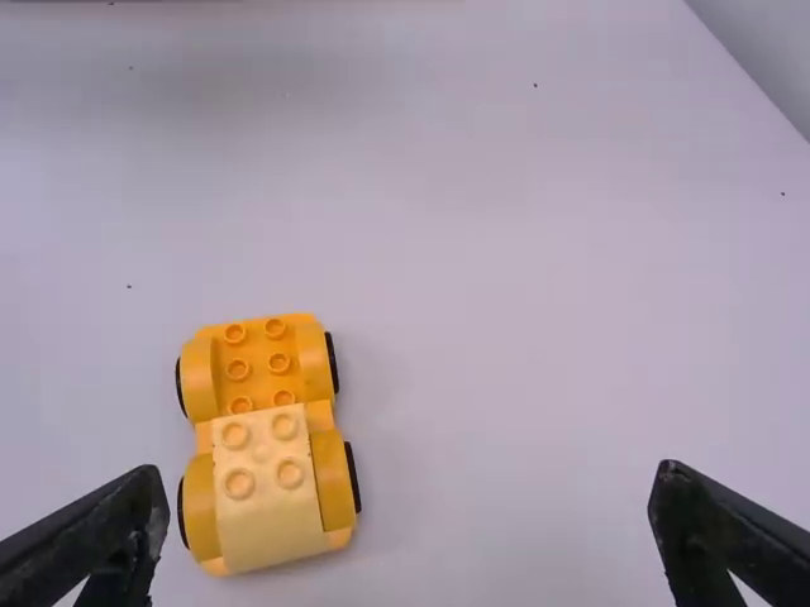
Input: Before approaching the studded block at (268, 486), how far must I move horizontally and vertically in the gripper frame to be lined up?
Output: left: 4.5 cm, then down: 4.7 cm
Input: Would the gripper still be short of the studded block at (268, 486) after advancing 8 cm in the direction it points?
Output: no
